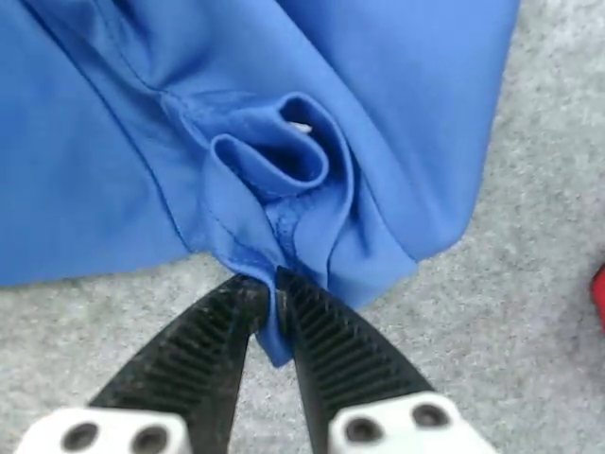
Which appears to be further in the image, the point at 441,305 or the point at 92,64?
the point at 441,305

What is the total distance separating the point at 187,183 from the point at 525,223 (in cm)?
12.1

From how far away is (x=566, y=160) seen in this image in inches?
6.00

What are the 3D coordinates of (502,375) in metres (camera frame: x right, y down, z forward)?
(0.083, 0.062, 0.175)

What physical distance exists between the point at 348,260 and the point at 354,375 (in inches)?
1.96

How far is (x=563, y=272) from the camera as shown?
16.5 centimetres

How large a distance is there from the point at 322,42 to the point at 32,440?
11.7 centimetres

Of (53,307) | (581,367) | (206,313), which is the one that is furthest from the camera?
(581,367)

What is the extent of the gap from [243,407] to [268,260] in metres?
0.071

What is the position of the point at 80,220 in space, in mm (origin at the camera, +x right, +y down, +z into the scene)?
(-70, 0, 139)

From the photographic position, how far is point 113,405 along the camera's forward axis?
79 mm

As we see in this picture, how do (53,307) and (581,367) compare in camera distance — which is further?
(581,367)

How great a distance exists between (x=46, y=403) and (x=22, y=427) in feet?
0.051

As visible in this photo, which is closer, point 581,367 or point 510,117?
point 510,117

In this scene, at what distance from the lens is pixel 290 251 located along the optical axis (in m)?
0.136

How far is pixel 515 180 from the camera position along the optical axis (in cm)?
15.3

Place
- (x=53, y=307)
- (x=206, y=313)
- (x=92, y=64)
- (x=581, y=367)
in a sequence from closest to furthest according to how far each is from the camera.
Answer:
(x=206, y=313)
(x=92, y=64)
(x=53, y=307)
(x=581, y=367)

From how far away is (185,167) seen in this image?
139 mm

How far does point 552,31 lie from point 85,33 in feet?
0.479

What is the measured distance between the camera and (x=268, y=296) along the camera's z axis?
0.126 metres

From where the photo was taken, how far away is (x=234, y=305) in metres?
0.113

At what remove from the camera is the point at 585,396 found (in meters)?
0.182

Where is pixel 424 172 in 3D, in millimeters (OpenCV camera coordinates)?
(40, -15, 134)
